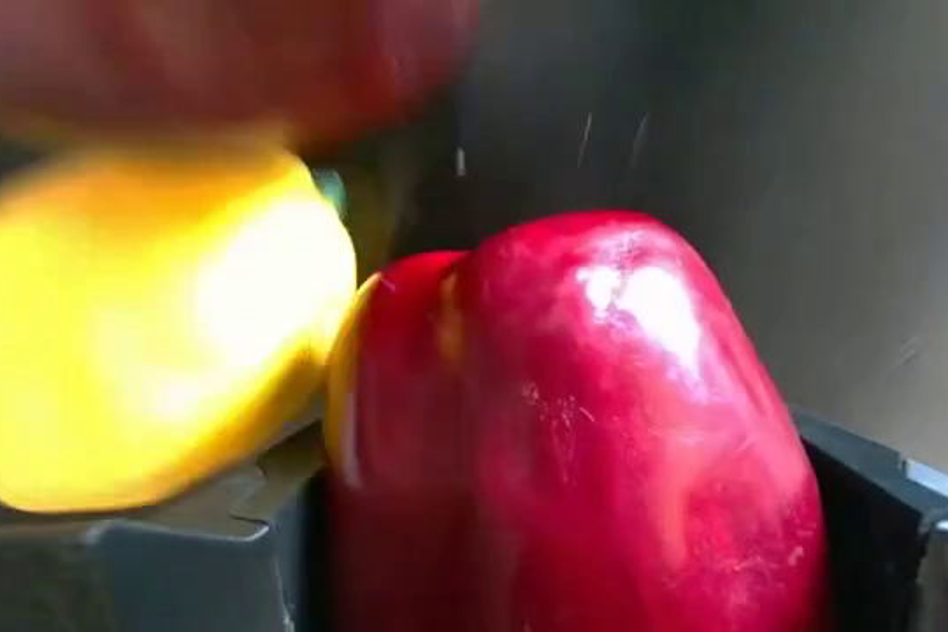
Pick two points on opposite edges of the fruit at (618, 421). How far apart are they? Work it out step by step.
True span ≈ 6.1 cm
Endpoints: (325, 421), (790, 421)
Apparent span = 790 − 325 = 465 px
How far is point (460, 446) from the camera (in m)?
0.07
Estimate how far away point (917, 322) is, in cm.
13.9
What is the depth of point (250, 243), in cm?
8.5
